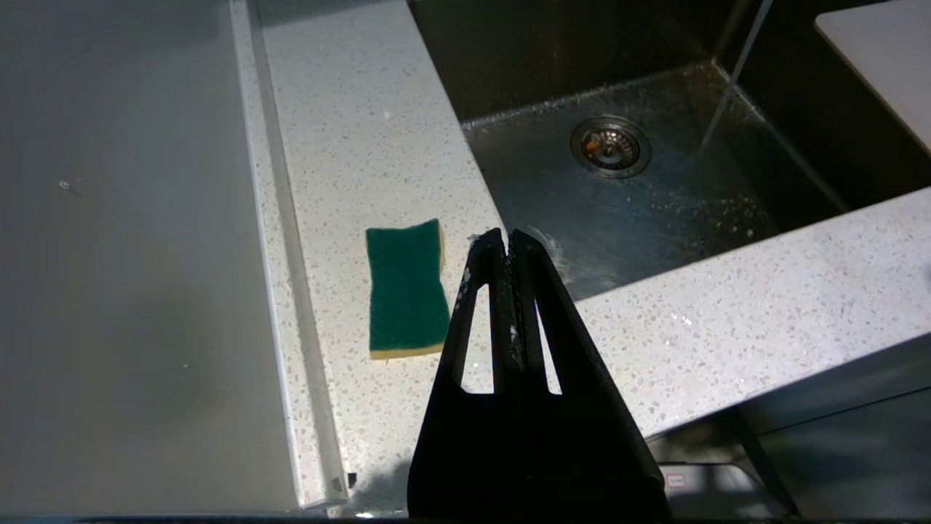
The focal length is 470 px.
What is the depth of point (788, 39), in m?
0.657
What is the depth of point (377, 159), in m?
0.402
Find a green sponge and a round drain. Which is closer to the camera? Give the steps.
Green sponge: at (409, 311), depth ≈ 32.9 cm
Round drain: at (609, 144), depth ≈ 70.7 cm
Comparison: 32.9 < 70.7
Closer: green sponge
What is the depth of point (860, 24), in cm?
48.2
